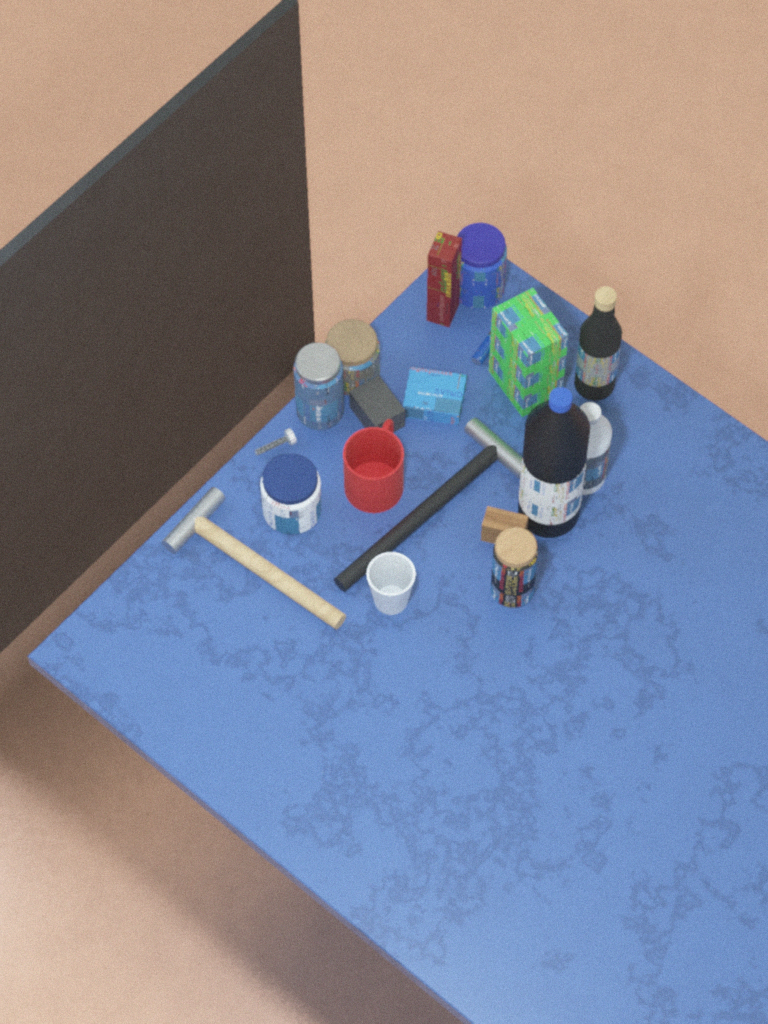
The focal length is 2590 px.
the box located at <434, 395> depth value: 3.75 m
the spot at pixel <131, 177> depth value: 3.73 m
the bolt located at <273, 444> depth value: 3.73 m
the jar located at <355, 351> depth value: 3.71 m
the block located at <500, 523> depth value: 3.63 m
the spot at pixel <411, 782> depth value: 3.49 m
the spot at pixel <364, 422> z distance from camera: 3.75 m
